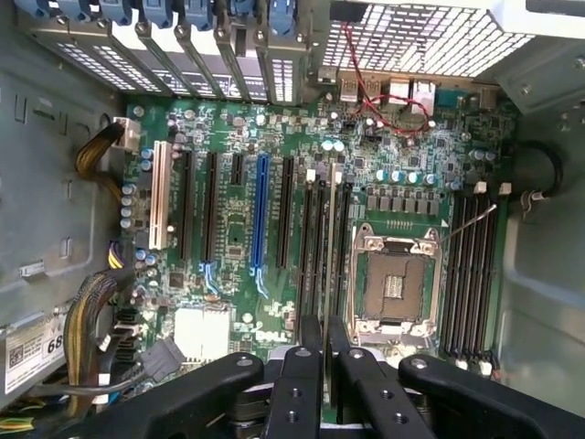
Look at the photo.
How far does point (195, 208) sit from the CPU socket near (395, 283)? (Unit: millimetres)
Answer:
I get 177mm.
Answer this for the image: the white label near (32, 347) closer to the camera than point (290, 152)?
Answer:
Yes
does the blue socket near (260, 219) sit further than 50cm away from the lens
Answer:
No
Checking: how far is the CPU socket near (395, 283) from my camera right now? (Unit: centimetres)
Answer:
Maybe 30.0cm.
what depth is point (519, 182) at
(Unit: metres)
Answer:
The depth is 0.287m.
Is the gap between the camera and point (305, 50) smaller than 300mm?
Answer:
Yes
